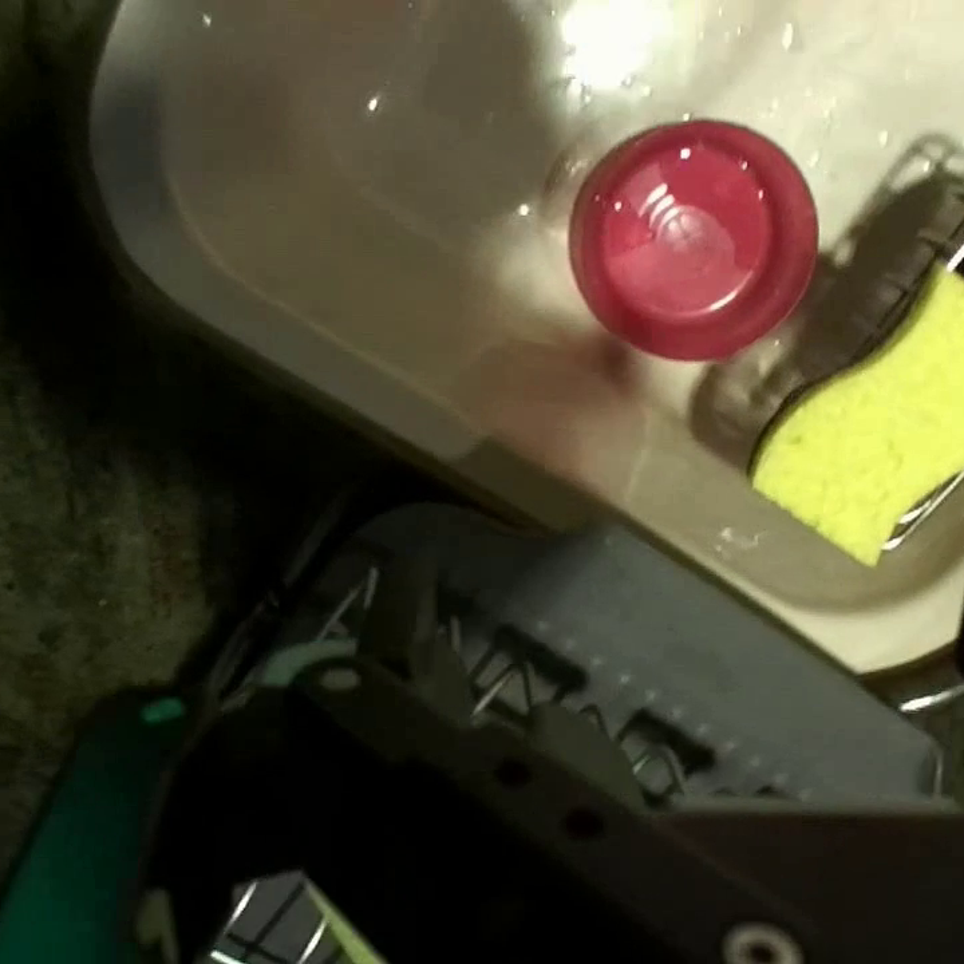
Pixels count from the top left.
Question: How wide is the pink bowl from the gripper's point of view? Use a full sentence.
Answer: Edge to edge, the pink bowl spans 5.1 inches.

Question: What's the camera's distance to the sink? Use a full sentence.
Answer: Measured from the camera, the sink is 16.6 inches away.

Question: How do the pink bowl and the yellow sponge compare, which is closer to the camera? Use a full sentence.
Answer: Of the two, the pink bowl and the yellow sponge, the one nearest the camera is the yellow sponge.

